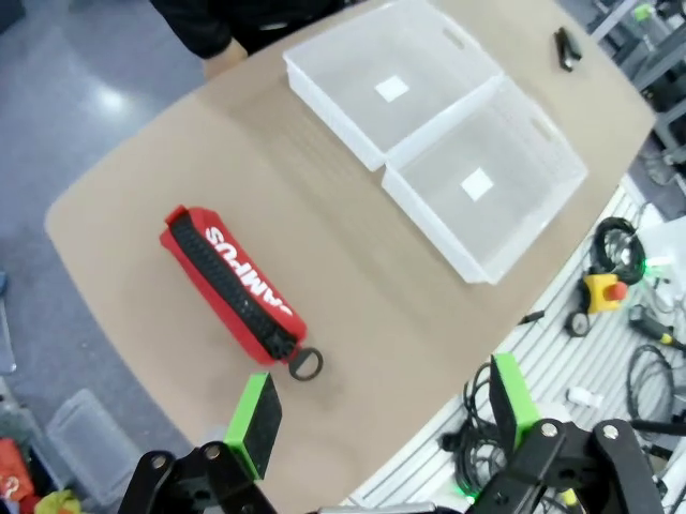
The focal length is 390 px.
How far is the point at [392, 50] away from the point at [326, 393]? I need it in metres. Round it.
About 0.56 m, straight-line.
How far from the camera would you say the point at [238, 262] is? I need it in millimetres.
The camera is 469 mm from the point at [238, 262].
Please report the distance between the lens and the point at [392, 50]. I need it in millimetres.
Roughly 605 mm from the viewpoint.
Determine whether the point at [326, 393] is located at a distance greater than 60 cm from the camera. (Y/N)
N
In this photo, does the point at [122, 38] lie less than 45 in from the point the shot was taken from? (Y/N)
N
